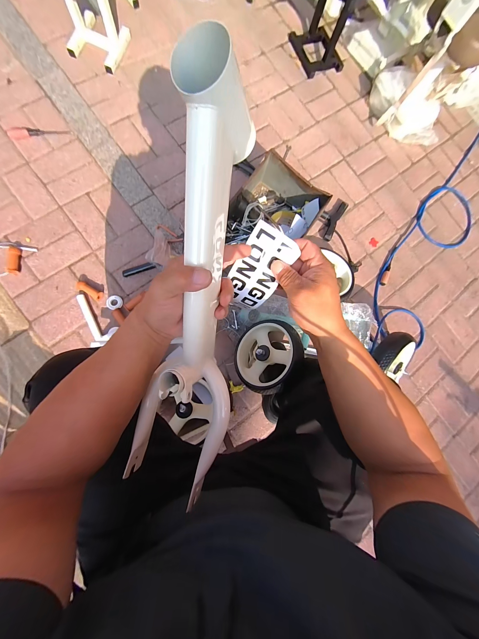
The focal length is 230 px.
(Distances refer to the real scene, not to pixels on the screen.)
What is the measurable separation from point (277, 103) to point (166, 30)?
20.49 inches

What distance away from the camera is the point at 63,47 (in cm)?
83.8

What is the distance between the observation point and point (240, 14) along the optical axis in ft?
3.238

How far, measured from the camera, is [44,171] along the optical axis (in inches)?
31.54

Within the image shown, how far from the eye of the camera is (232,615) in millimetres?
191

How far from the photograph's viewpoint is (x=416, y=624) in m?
0.171

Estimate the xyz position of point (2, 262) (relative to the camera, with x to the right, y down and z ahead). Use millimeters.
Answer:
(-762, -183, 735)

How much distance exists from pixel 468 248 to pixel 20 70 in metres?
1.937

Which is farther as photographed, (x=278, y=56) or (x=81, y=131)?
(x=278, y=56)

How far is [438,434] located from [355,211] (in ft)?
3.232

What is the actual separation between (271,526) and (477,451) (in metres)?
1.173

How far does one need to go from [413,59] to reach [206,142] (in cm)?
160.0

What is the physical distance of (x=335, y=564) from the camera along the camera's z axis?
0.223 m

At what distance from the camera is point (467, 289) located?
3.422ft

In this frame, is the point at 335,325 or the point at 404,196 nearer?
the point at 335,325

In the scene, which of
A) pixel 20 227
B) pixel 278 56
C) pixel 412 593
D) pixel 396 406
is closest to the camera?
pixel 412 593

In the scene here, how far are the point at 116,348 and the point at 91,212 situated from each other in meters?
0.780

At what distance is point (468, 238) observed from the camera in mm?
1073

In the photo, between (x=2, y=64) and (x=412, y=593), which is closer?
(x=412, y=593)

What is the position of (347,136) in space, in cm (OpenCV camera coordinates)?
(47.8, -81.3, 101.9)

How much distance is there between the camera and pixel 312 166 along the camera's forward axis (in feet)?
3.199

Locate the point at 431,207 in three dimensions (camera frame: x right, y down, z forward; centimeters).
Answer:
(88.1, -51.2, 105.2)

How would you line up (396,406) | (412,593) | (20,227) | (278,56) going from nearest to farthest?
(412,593) → (396,406) → (20,227) → (278,56)
